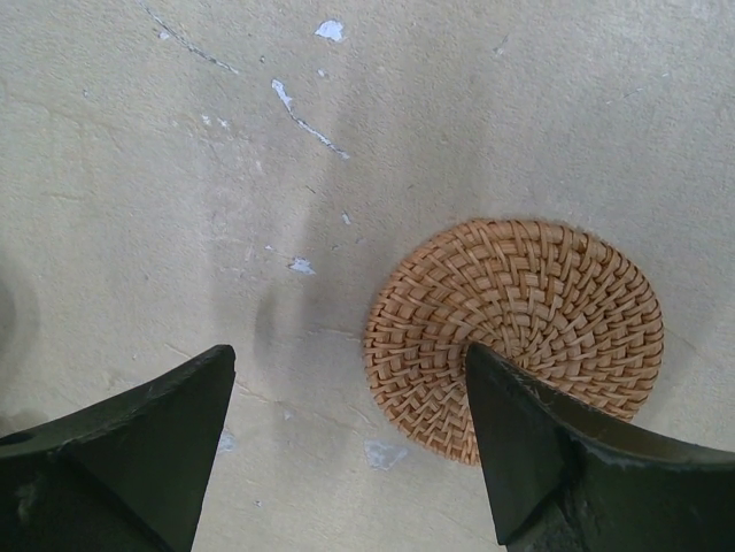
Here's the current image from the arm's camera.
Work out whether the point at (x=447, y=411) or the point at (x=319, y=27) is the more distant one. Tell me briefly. the point at (x=447, y=411)
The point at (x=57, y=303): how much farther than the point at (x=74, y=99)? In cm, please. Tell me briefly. About 3.2 centimetres further away.
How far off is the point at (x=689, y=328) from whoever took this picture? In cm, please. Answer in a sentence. It's about 14.4 centimetres away.
